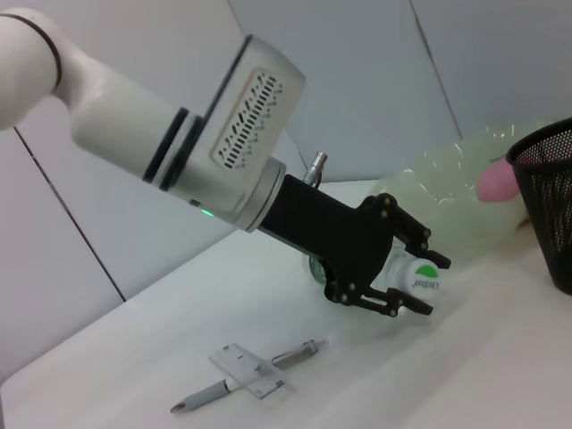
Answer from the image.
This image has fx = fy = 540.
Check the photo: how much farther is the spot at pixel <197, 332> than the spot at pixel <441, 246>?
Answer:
Approx. 4.2 inches.
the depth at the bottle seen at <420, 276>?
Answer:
Approx. 16.5 inches.
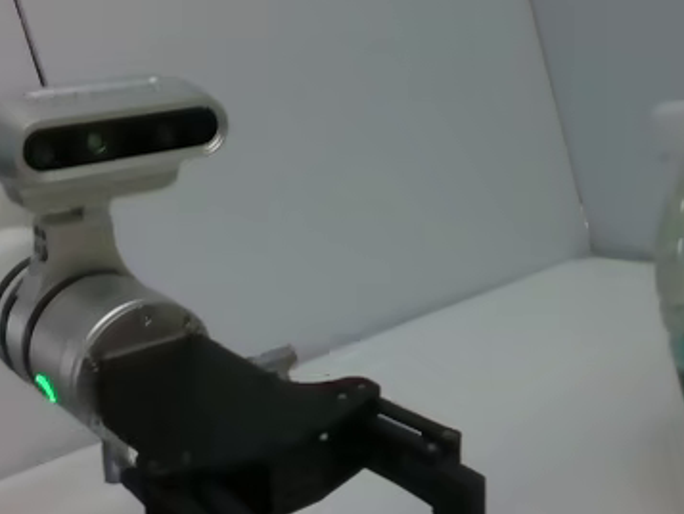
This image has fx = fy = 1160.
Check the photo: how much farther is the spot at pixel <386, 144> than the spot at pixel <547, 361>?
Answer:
Approx. 7.1 inches.
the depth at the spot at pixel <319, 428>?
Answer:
Approx. 15.1 inches.
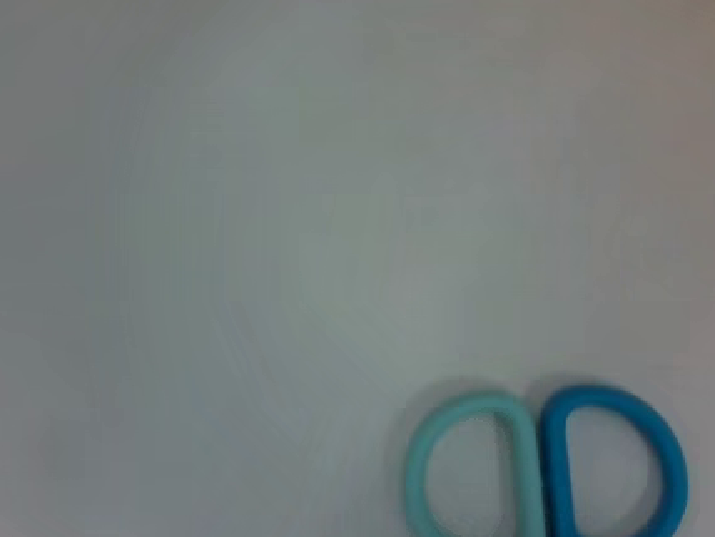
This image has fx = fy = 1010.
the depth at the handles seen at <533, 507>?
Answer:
Approx. 7.6 inches.
